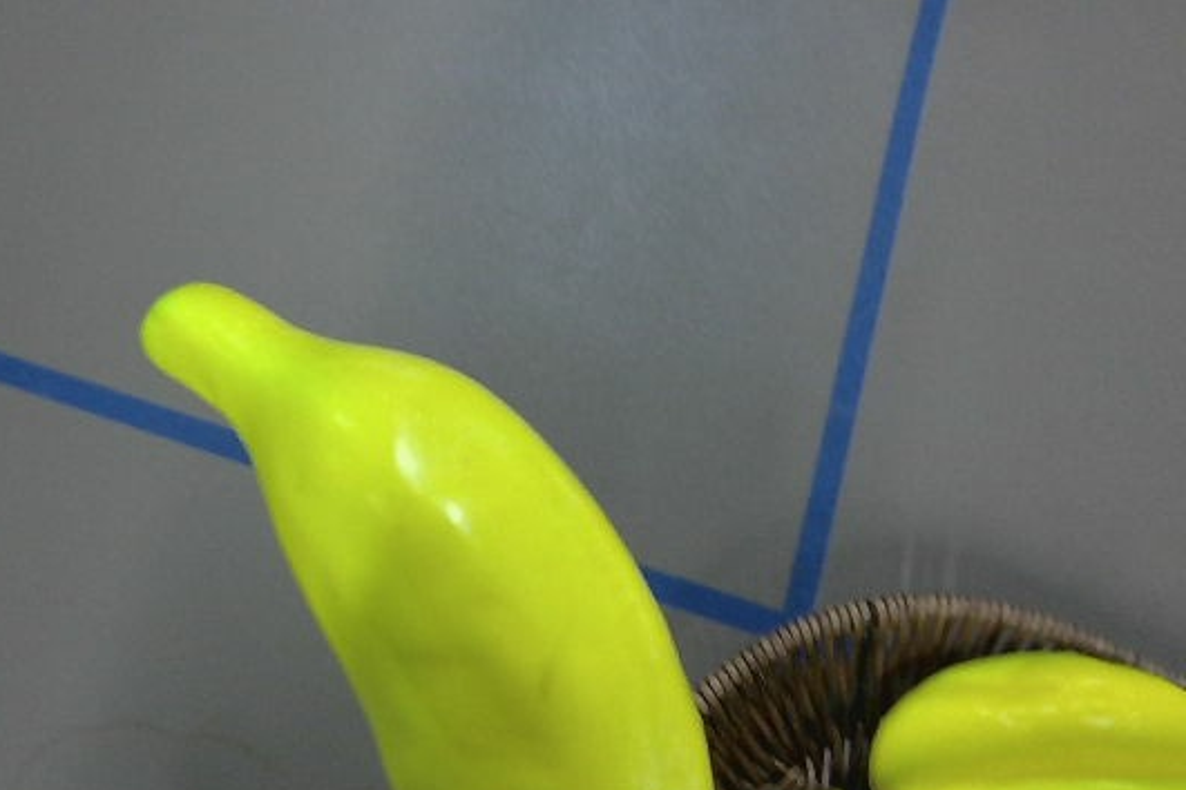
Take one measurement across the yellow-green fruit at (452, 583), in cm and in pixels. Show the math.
Real span: about 3.5 cm
Opposite edges: (331, 644), (599, 511)
Apparent span = sqrt((599 - 331)^2 + (644 - 511)^2) = 299 px
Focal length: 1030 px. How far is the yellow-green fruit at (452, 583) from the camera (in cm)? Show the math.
Depth = focal length * real span / apparent span = 1030 * 3.5 / 299 = 12.1 cm
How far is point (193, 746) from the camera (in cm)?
34.9
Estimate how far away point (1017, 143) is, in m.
0.407
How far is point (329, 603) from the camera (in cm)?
12.0
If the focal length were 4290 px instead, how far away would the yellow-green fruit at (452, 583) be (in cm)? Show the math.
Depth = focal length * real span / apparent span = 4290 * 3.5 / 299 = 50.2 cm
